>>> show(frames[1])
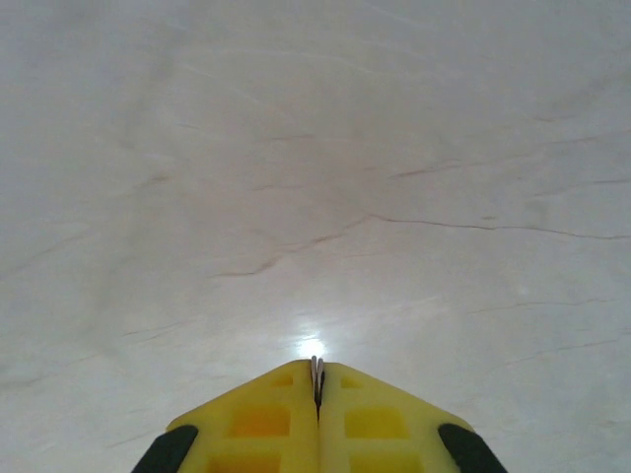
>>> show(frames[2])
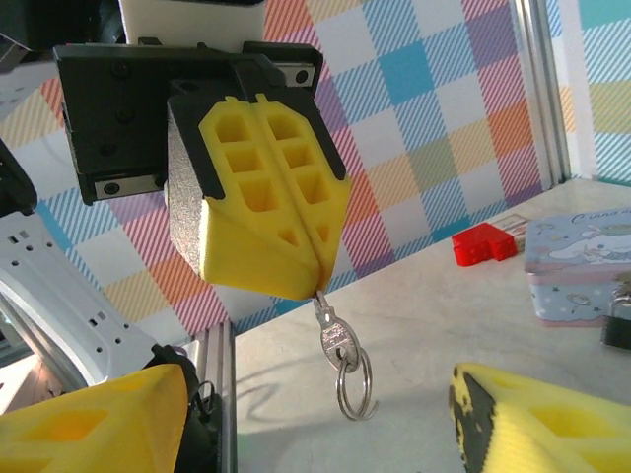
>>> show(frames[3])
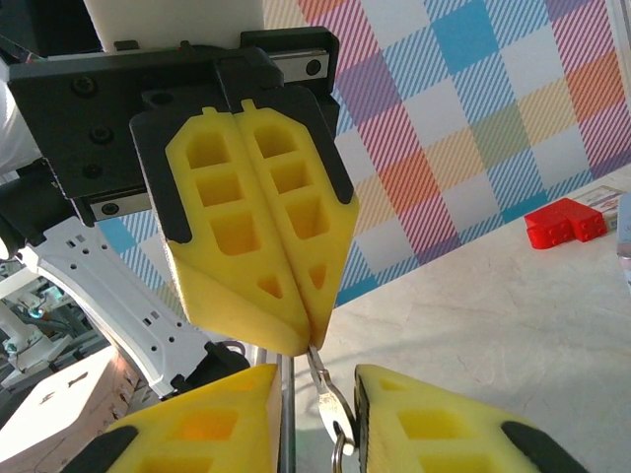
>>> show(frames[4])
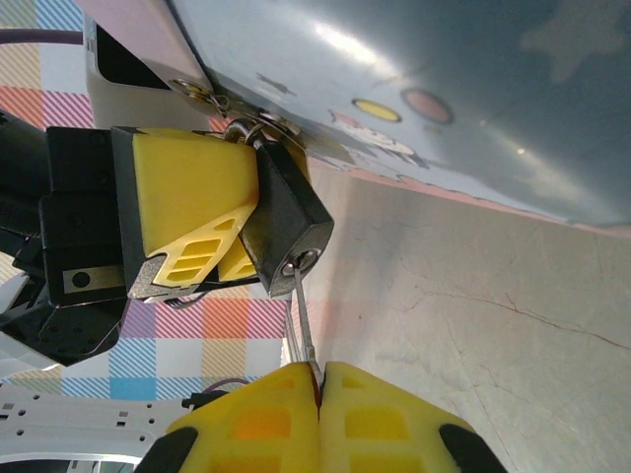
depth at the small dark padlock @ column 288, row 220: 10.1 cm
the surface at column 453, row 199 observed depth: 17.3 cm
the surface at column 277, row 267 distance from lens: 10.7 cm
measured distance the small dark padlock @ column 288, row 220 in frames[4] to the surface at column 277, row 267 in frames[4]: 1.5 cm
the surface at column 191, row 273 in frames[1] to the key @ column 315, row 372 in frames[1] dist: 9.3 cm
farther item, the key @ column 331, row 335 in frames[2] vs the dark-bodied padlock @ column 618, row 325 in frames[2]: the dark-bodied padlock
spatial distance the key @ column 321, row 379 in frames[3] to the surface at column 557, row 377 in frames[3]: 36.5 cm
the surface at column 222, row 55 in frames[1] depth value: 13.3 cm
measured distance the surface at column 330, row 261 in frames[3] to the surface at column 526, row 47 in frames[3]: 70.9 cm
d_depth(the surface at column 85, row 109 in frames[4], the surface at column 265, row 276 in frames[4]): 52.0 cm
